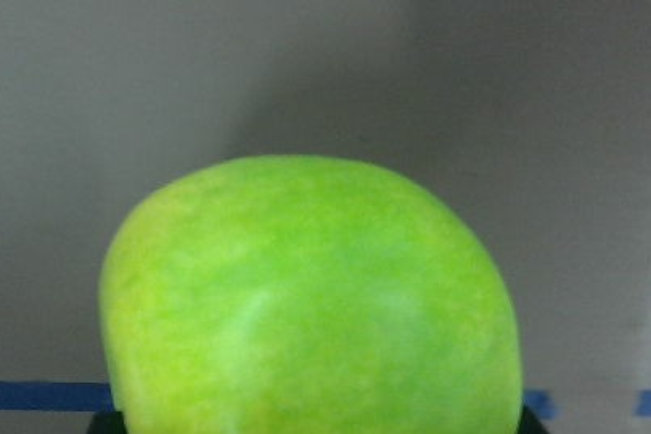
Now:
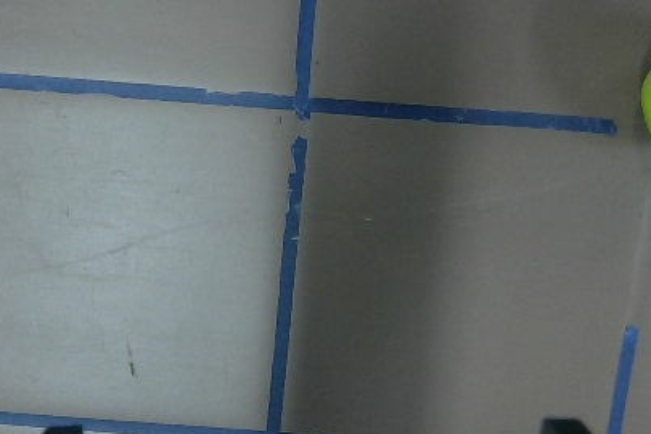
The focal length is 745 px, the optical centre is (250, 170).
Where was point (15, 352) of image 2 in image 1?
out of view
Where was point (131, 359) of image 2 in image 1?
out of view
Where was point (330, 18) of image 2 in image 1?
out of view
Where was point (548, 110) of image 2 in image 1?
hidden
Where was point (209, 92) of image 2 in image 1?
out of view
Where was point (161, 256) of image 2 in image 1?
out of view
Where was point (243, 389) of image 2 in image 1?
out of view
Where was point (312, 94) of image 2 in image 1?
out of view
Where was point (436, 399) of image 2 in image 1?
out of view
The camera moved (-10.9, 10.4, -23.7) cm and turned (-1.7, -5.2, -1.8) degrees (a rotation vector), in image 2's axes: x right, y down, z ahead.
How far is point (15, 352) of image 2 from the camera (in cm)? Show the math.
In image 1: out of view, so can't triangulate
Estimated depth ≈ 52.0 cm
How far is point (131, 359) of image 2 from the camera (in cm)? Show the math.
In image 1: out of view, so can't triangulate
Estimated depth ≈ 51.9 cm
